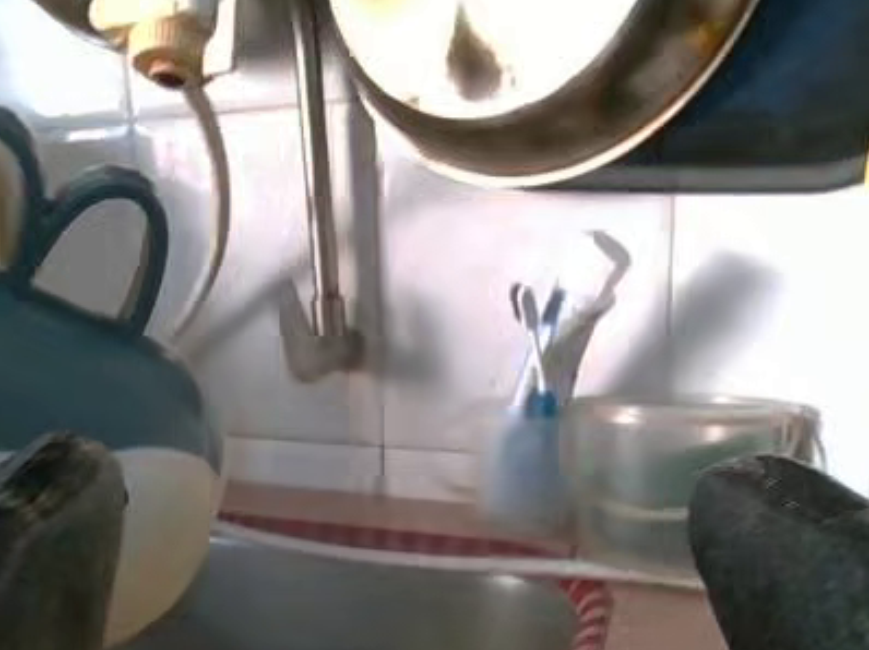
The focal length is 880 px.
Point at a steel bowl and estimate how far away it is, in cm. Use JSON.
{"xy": [527, 46], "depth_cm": 45.2}
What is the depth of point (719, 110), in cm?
45.1
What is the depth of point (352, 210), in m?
0.59
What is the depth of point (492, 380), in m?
0.58
